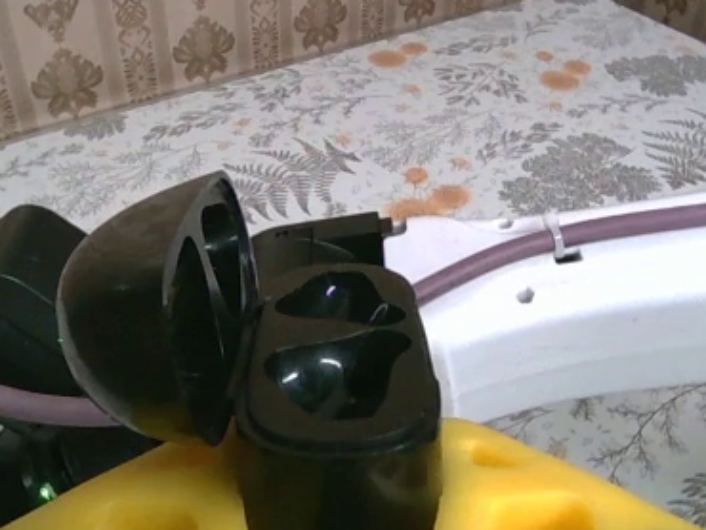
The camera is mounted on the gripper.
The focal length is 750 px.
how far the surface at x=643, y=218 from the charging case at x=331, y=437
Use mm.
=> 198 mm
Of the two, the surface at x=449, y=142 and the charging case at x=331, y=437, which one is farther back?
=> the surface at x=449, y=142
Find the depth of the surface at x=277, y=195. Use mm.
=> 611 mm
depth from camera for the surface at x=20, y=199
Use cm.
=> 59.3 cm
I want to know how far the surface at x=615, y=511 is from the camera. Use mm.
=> 70 mm
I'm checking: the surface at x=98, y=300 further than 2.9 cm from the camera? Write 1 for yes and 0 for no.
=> 1
